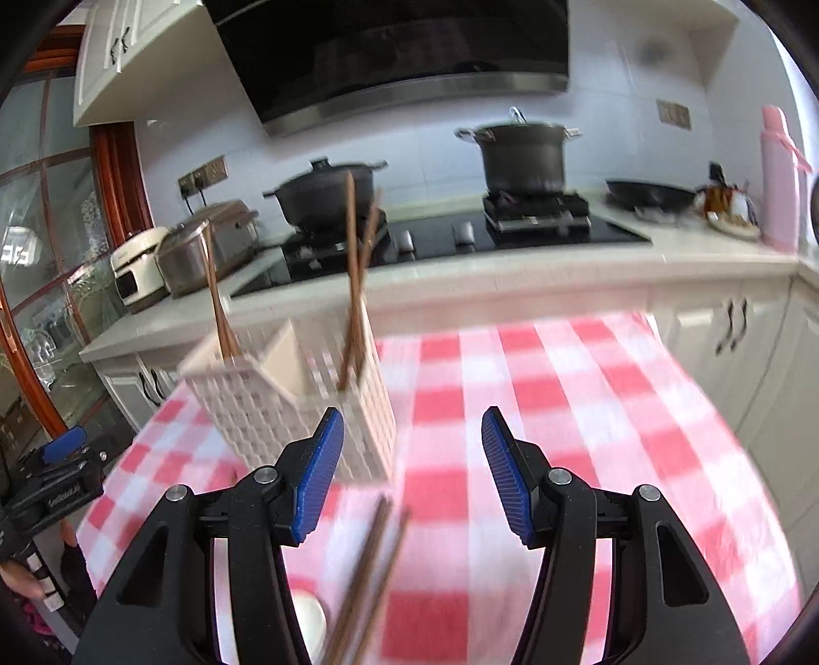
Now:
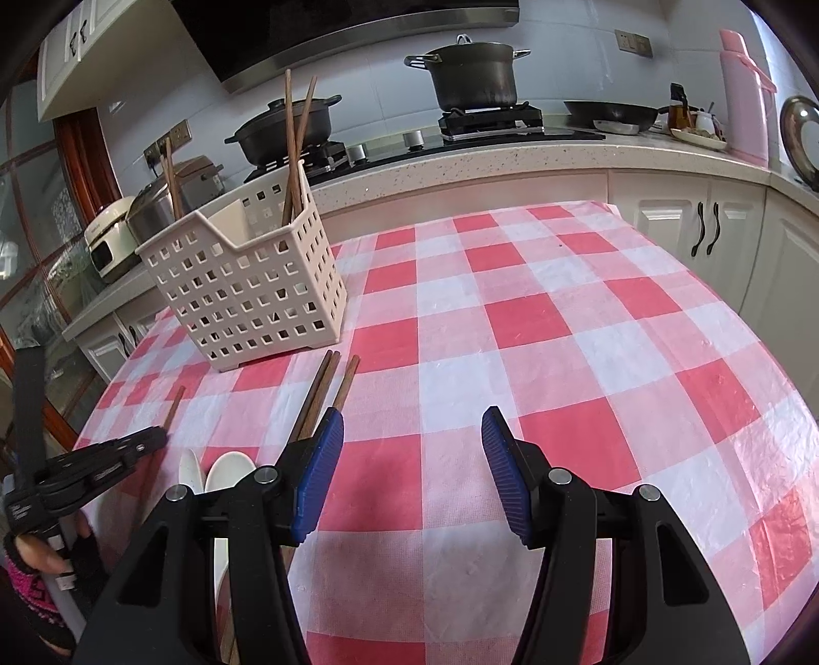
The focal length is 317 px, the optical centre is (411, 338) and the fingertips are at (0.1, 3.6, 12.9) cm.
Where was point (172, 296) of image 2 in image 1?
[218, 417]
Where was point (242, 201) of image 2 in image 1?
[294, 324]
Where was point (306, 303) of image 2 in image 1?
[365, 455]
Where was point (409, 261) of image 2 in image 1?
[456, 385]
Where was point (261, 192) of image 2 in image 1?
[314, 315]
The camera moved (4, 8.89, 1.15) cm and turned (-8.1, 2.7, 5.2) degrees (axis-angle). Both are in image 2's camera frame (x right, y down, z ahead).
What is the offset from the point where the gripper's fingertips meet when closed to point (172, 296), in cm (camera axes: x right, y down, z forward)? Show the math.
Match in image 1: (218, 417)
Lens distortion: too large to triangulate
Depth by eye: about 21.7 cm
Right of the camera: about -20.9 cm
Down from the camera: about -3.6 cm
From the fingertips = (right, down, depth) - fingertips = (-20.9, -3.6, 21.7) - (0.1, 3.6, 12.9) = (-21.0, -7.2, 8.8) cm
Would closing now pinch that exact spot? no
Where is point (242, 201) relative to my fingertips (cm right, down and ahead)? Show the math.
Match in image 1: (294, 324)
Lens distortion: too large to triangulate
Depth by eye: about 24.6 cm
Right of the camera: about -15.8 cm
Down from the camera: about -12.9 cm
From the fingertips = (right, down, depth) - fingertips = (-15.8, -12.9, 24.6) - (0.1, 3.6, 12.9) = (-15.9, -16.5, 11.7) cm
Would closing now pinch that exact spot? no
